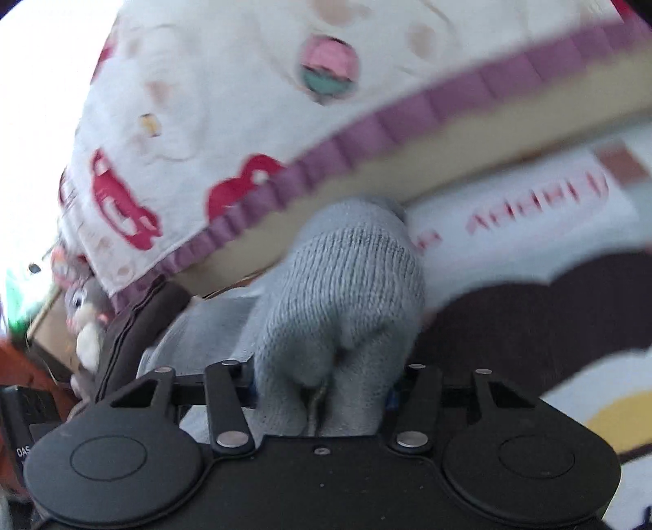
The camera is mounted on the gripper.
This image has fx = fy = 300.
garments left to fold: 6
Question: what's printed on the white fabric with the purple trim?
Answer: red cartoon shapes and an ice cream-like motif

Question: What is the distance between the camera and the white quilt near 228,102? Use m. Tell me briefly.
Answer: That's 0.322 m.

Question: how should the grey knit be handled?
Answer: grip gently, don't snag or stretch it

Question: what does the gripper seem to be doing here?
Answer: It seems to be picking up or moving a grey knit item on a bed.

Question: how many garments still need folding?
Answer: 6 garments

